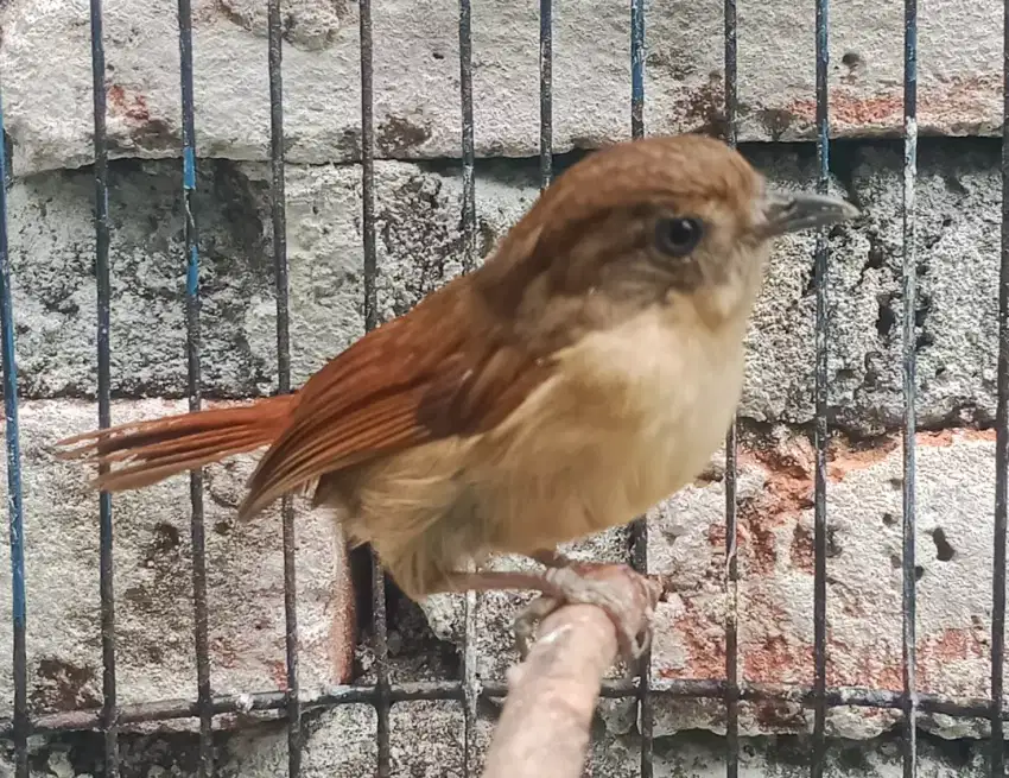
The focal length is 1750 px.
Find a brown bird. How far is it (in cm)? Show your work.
Location: (521, 379)
Endpoints: (100, 486), (848, 207)
Size in the image = √((848 - 100)² + (486 - 207)²) = 798 px
True size ≈ 12.5 cm
Distance = focal length · true size / size in the image = 1750 · 12.5 / 798 = 27.4 cm
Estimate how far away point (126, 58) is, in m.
0.36
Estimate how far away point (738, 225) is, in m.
0.27
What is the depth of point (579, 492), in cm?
27.1
